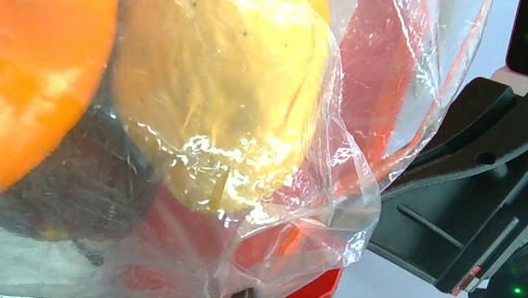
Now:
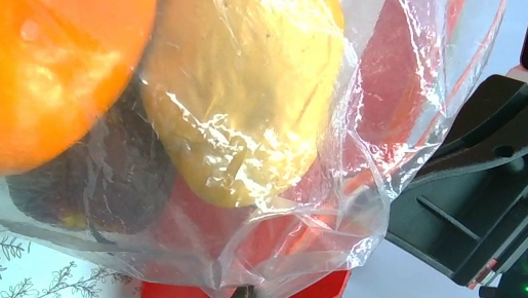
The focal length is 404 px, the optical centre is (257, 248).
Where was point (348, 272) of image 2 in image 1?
[341, 269]
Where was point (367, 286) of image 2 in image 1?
[362, 275]
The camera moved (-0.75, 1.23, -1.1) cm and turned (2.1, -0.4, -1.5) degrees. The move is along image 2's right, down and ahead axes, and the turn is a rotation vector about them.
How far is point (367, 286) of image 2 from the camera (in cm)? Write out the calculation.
In image 1: (362, 275)
Lens distortion: small
Corrected for the turn = (362, 275) rotated by (-2.1, 0.4, 1.5) degrees = (364, 293)
Shift in y = 293 - 286 = 7 px, too small to triangulate
Depth: about 83.3 cm
